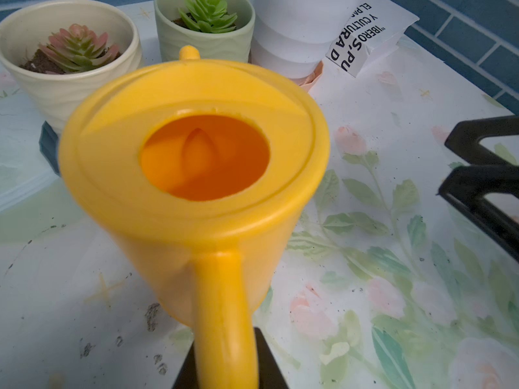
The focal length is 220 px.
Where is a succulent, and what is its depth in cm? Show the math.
Position in the image: (77, 49)
Endpoints: (49, 58), (107, 38)
Span in pixels = √((107 - 49)² + (58 - 38)²) = 61 px
True span ≈ 4.7 cm
Depth = focal length · true span / span in pixels = 220 · 4.7 / 61 = 17.0 cm
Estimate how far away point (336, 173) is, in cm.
26.9
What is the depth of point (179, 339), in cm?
17.7
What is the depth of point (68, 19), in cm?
19.0
